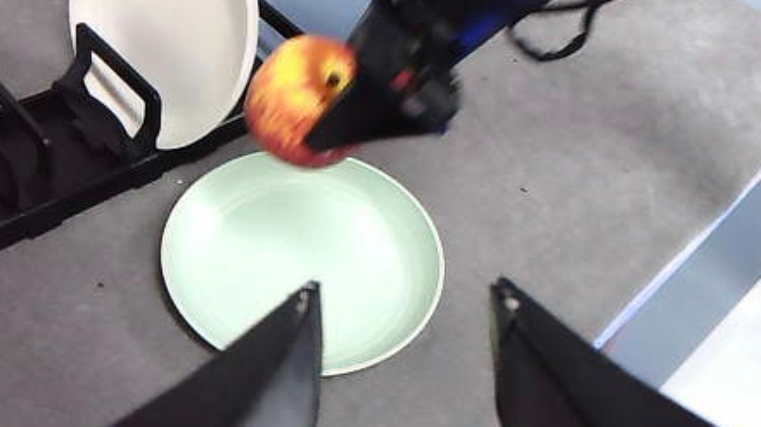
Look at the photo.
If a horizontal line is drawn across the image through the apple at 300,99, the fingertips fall below it.
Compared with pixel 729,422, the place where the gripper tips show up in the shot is higher.
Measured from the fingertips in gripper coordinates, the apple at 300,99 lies 59 mm left, 53 mm down and 303 mm forward.
